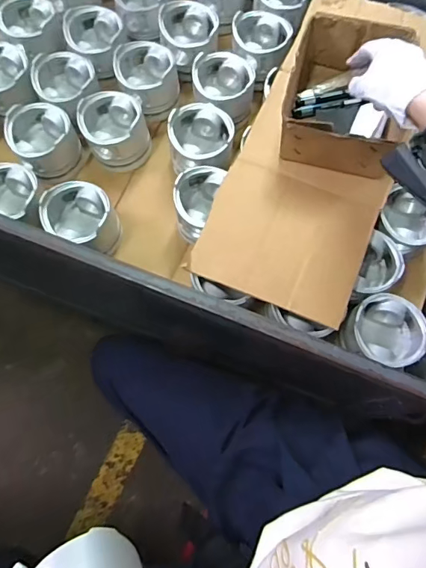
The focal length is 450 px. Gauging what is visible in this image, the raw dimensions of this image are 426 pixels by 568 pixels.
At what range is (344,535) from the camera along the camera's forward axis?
10.98 inches

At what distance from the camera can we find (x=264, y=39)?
823 millimetres

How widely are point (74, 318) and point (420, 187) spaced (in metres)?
0.882

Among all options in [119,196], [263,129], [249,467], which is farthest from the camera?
[119,196]

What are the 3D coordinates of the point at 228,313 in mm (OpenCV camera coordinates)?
(18, 34, 519)

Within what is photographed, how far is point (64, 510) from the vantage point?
1.040 metres

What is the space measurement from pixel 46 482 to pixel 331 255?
873 mm

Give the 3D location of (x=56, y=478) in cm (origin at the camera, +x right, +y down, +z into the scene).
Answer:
(-37.4, 46.5, 106.5)

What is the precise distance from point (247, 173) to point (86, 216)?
0.893 ft

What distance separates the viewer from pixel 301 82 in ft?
2.391

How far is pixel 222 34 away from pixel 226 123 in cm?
23.7

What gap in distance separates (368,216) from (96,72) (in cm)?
53.7

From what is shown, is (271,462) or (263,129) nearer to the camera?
(271,462)

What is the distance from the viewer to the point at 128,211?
0.760 m

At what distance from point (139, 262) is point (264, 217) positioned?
0.714 ft

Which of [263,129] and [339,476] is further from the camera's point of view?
[263,129]

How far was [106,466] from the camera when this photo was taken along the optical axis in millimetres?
1090

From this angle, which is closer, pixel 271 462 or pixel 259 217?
pixel 271 462

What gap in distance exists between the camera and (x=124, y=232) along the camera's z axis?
0.744 m

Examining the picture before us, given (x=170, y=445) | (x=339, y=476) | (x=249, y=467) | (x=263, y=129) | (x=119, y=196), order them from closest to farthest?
(x=339, y=476) < (x=249, y=467) < (x=170, y=445) < (x=263, y=129) < (x=119, y=196)

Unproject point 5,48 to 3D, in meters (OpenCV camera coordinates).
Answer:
(-0.358, -0.407, 0.769)

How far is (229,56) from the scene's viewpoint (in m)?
0.768

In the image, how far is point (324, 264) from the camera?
0.625 m
